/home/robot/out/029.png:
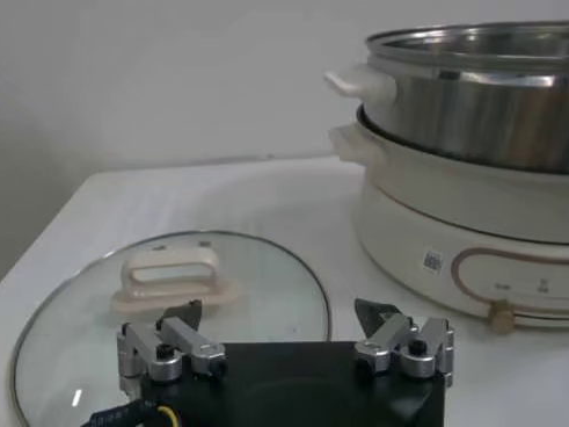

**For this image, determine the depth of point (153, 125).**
655 mm

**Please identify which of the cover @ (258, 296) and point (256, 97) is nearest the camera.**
The cover @ (258, 296)

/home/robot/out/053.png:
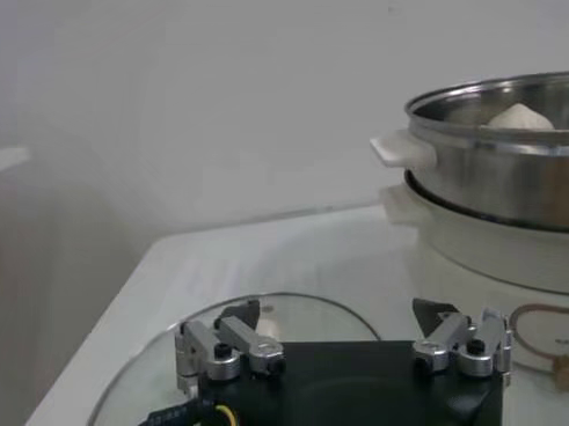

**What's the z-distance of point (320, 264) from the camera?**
548 mm

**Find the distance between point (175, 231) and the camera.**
747 mm

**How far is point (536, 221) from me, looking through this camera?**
255 mm

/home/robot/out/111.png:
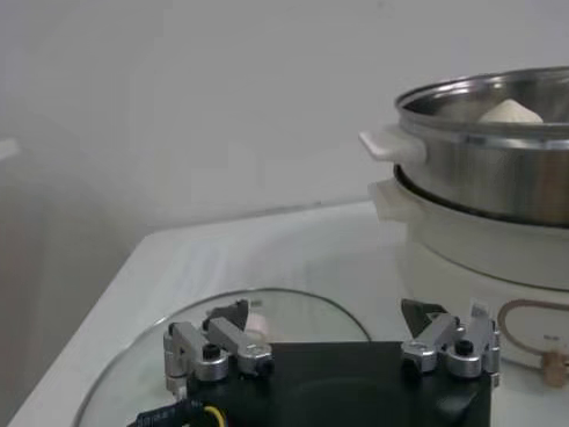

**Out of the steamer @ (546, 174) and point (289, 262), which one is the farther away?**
Point (289, 262)

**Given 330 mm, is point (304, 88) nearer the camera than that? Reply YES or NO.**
NO

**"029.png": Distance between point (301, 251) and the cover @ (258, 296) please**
92 mm

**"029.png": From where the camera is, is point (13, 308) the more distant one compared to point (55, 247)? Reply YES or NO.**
NO

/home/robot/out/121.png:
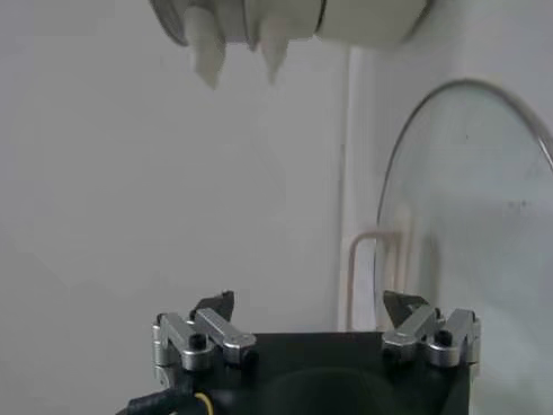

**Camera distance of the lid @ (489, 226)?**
206 mm

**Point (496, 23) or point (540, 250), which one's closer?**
Point (540, 250)

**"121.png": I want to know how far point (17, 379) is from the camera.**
698 mm

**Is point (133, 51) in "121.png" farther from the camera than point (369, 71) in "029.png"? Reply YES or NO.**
YES

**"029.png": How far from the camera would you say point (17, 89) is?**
603 mm

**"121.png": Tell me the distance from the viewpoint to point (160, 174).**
652 mm

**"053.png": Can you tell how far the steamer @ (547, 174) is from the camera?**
239 mm

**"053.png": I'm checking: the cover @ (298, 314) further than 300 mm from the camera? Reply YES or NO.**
YES

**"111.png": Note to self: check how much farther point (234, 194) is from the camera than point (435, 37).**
112 mm

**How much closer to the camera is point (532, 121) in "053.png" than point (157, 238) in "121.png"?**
279 mm

